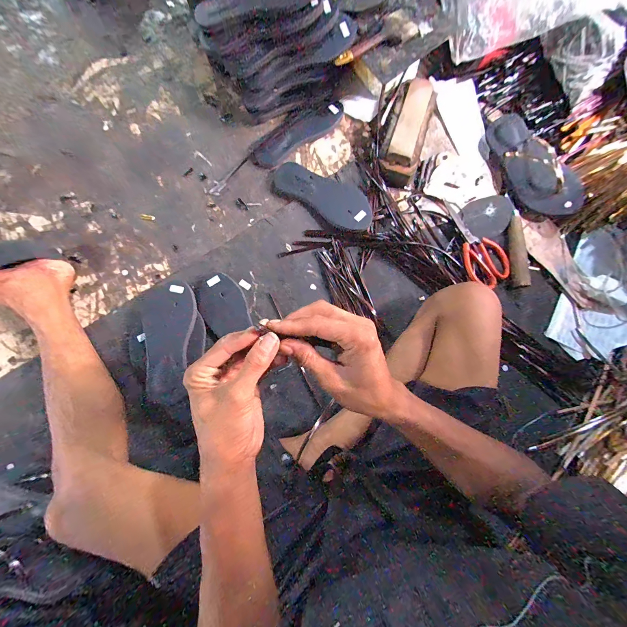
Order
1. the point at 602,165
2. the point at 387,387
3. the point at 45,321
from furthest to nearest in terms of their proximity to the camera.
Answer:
the point at 602,165, the point at 45,321, the point at 387,387

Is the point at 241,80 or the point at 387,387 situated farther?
the point at 241,80

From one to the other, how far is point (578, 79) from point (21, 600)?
4.345 ft

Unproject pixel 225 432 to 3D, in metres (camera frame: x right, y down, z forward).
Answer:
(-0.080, 0.109, 0.247)

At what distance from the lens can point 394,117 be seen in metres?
0.569

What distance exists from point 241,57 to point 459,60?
17.93 inches

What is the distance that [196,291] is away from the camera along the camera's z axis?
0.541m

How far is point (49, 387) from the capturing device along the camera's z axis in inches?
18.41

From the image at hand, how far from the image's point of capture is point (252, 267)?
1.872 feet

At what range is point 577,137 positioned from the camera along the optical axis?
22.62 inches

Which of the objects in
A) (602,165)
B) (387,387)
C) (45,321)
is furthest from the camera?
(602,165)

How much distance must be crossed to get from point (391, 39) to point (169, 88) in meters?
0.505

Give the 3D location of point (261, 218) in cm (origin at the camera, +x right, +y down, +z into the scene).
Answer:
(-11.4, -20.7, 59.2)

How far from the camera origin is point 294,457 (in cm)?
45.8

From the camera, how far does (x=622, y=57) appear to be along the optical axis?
0.519 meters

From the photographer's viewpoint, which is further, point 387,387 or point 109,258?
point 109,258

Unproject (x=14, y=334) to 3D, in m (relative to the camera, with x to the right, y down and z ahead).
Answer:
(-0.621, 0.044, 0.562)

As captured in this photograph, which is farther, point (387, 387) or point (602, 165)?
point (602, 165)

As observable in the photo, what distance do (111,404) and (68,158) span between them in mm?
562

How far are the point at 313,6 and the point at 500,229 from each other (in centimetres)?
57.5

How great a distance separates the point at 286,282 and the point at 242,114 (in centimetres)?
40.7

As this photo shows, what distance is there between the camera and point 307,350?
270 millimetres

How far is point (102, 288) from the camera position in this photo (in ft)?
1.901
